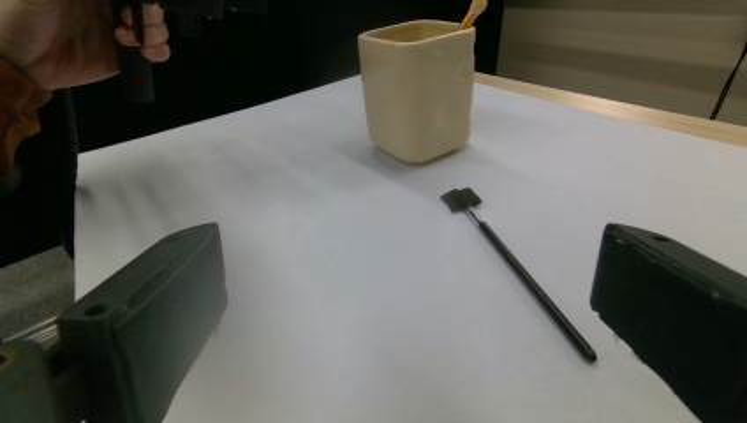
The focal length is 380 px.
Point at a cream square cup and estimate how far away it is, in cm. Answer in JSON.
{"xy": [416, 53], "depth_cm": 29.6}
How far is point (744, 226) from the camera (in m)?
0.244
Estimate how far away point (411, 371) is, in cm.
18.8
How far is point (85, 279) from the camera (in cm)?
27.3
